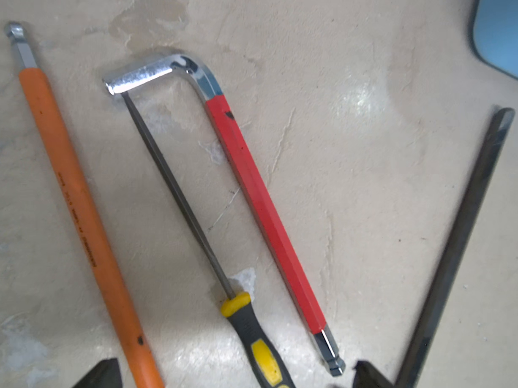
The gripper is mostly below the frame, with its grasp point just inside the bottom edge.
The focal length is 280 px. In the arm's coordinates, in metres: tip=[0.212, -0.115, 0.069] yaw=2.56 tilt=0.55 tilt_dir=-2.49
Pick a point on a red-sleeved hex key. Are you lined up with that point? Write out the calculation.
Red-sleeved hex key: at (262, 208)
Spot straight below the gripper: (210, 324)
Error right in the image ~ 0.025 m
Error up in the image ~ 0.057 m
Image right, in the arm's axes = (cos(yaw), sin(yaw)) = (cos(2.56), sin(2.56)) = (-0.836, 0.549)
Image up, in the arm's axes = (-sin(yaw), cos(yaw)) = (-0.549, -0.836)
Move = error right * image right + error up * image up = 0.025 * (-0.836, 0.549) + 0.057 * (-0.549, -0.836) = (-0.052, -0.034) m
Goal = tip + move = (0.212, -0.115) + (-0.052, -0.034) = (0.160, -0.149) m
Length of the move = sqrt((-0.052)**2 + (-0.034)**2) = 0.062 m
Lined up (within 0.02 m)? 0.062 >= 0.02, so no
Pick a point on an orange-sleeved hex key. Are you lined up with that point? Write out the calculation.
Orange-sleeved hex key: at (82, 221)
Spot straight below the gripper: (210, 324)
Error right in the image ~ -0.060 m
Error up in the image ~ 0.051 m
Image right, in the arm's axes = (cos(yaw), sin(yaw)) = (cos(2.56), sin(2.56)) = (-0.836, 0.549)
Image up, in the arm's axes = (-sin(yaw), cos(yaw)) = (-0.549, -0.836)
Move = error right * image right + error up * image up = -0.060 * (-0.836, 0.549) + 0.051 * (-0.549, -0.836) = (0.022, -0.076) m
Goal = tip + move = (0.212, -0.115) + (0.022, -0.076) = (0.234, -0.191) m
Length of the move = sqrt(0.022**2 + (-0.076)**2) = 0.079 m
Lined up (within 0.02 m)? 0.079 >= 0.02, so no
